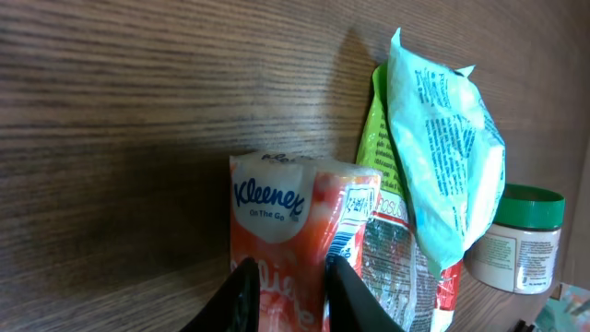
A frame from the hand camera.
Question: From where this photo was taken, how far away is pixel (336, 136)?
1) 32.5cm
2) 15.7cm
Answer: 2) 15.7cm

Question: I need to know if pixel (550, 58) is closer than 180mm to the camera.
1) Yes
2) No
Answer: 2) No

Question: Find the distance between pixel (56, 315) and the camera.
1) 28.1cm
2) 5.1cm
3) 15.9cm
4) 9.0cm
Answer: 4) 9.0cm

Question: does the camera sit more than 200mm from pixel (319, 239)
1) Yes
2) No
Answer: 2) No

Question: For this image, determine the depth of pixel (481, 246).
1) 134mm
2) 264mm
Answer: 2) 264mm

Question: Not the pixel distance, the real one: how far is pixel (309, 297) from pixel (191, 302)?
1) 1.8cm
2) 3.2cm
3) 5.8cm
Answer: 3) 5.8cm

